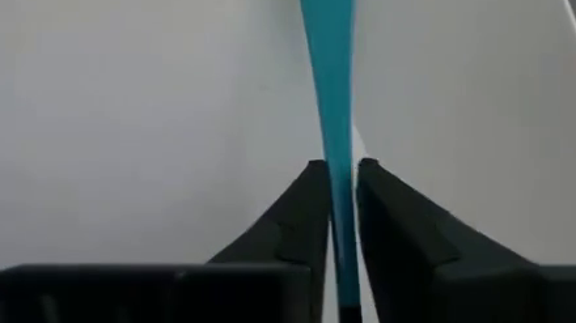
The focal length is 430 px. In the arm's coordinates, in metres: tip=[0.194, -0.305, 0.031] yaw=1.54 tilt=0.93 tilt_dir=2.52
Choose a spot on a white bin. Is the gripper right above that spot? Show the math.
White bin: at (104, 118)
Where the gripper would land: (279, 191)
Offset right in the image ~ -0.053 m
Offset up in the image ~ 0.012 m
Image right, in the arm's axes = (cos(yaw), sin(yaw)) = (cos(1.54), sin(1.54)) = (0.031, 1.000)
Image up, in the arm's axes = (-sin(yaw), cos(yaw)) = (-1.000, 0.031)
Move = offset right * image right + offset up * image up = -0.053 * (0.031, 1.000) + 0.012 * (-1.000, 0.031) = (-0.014, -0.053) m
Goal = tip + move = (0.194, -0.305) + (-0.014, -0.053) = (0.180, -0.358) m
Length of the move = sqrt((-0.014)**2 + (-0.053)**2) = 0.055 m
Lined up (within 0.02 m)? 0.055 >= 0.02, so no
